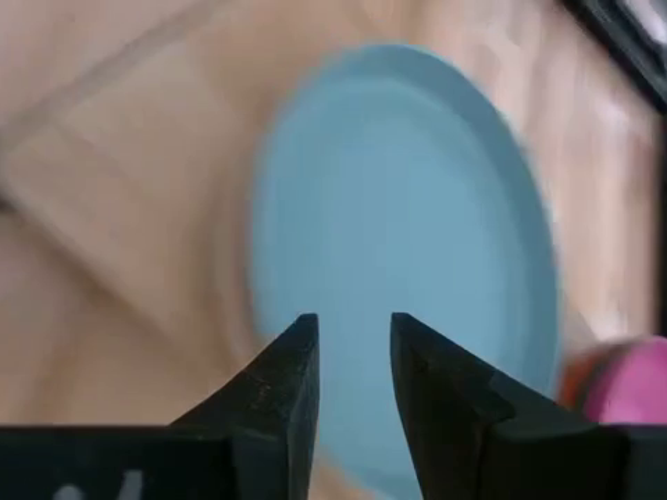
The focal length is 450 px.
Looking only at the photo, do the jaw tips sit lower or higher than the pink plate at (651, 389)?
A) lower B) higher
B
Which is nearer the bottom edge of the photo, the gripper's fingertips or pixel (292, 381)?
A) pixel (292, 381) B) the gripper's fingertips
A
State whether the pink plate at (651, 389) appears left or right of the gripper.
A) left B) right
B
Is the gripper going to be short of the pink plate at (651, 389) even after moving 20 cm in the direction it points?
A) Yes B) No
B
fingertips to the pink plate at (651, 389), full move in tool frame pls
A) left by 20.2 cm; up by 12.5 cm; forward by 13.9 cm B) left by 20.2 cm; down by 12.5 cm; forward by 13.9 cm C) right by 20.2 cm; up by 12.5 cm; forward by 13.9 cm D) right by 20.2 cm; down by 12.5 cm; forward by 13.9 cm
D
